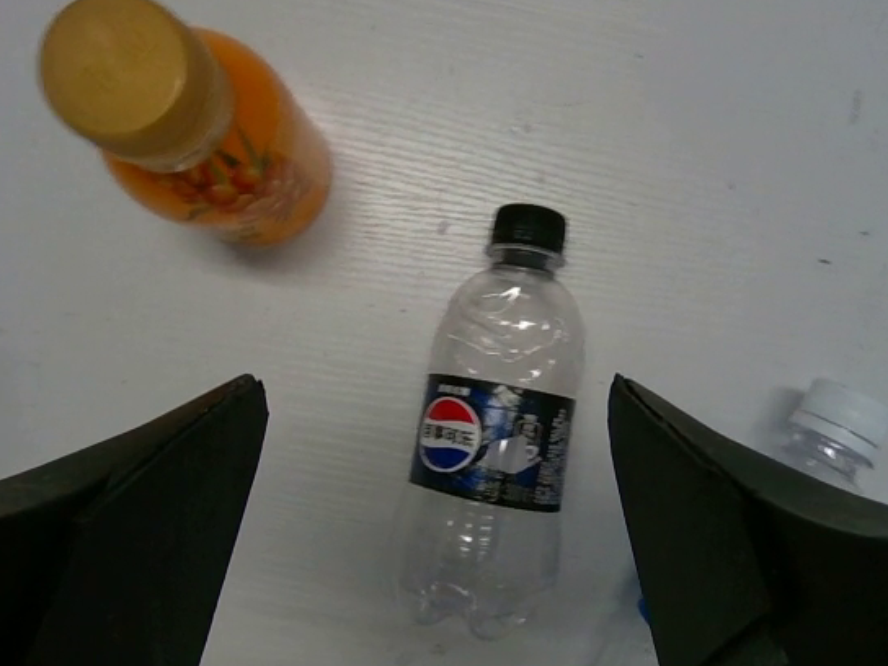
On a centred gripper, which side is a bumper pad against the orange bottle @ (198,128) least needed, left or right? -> right
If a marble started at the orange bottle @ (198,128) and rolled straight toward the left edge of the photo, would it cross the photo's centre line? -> no
